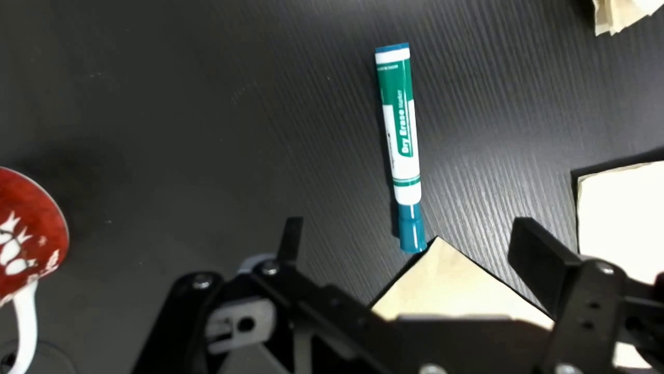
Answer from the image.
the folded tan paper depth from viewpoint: 28.4 cm
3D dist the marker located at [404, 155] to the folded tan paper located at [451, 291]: 11.8 cm
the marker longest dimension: 13.5 cm
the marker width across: 1.8 cm
